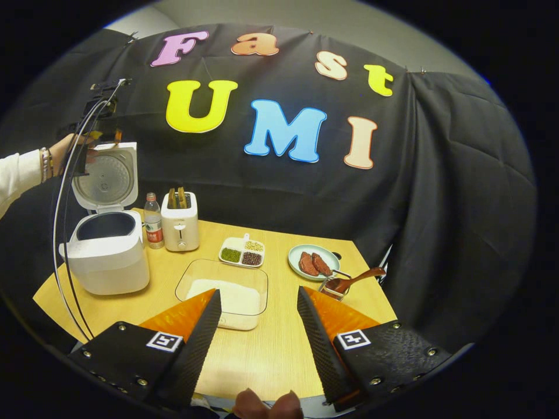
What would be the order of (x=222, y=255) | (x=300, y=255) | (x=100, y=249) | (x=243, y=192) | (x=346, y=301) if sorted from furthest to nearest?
(x=243, y=192), (x=300, y=255), (x=222, y=255), (x=346, y=301), (x=100, y=249)

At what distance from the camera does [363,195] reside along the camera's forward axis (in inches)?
34.88

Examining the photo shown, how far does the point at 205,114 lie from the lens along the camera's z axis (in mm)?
624

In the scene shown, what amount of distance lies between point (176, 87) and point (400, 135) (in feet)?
3.65

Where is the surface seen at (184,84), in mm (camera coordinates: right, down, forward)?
(-374, -602, 535)

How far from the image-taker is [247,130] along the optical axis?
0.69 meters

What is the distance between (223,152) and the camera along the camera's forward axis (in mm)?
706

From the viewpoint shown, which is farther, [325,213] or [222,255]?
[325,213]

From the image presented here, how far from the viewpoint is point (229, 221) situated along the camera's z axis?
33.22 inches

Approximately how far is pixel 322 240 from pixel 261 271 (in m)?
0.41

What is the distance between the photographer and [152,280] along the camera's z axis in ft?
1.30

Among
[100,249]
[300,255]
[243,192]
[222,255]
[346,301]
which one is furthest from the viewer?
[243,192]

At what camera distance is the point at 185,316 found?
8.5 cm

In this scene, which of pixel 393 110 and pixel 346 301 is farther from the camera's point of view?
pixel 393 110

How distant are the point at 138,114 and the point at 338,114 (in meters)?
0.90

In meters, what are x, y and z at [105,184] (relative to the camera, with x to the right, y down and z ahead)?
(-0.512, -0.092, 0.371)

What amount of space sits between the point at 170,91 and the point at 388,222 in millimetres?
1272

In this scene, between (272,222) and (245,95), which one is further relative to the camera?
(272,222)

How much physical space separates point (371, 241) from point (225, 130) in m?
0.97

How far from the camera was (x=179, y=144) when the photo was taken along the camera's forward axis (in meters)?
0.64

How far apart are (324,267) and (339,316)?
0.56 metres

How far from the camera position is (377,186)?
0.88 meters

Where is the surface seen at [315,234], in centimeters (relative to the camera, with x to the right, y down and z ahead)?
(18.8, 14.6, 94.4)
